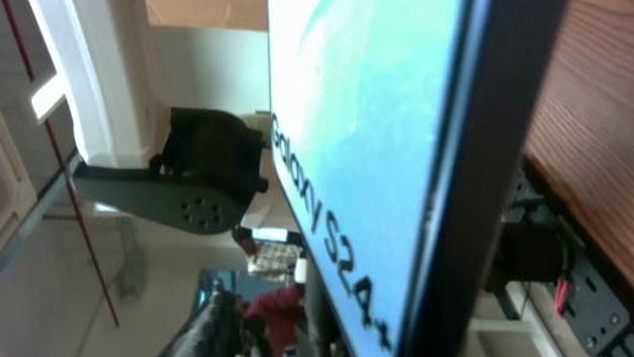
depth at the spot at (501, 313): 76.2 inches
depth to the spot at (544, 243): 16.1 inches
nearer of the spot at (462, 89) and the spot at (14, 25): The spot at (462, 89)
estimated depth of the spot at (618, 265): 14.9 inches
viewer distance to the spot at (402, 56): 1.9 inches
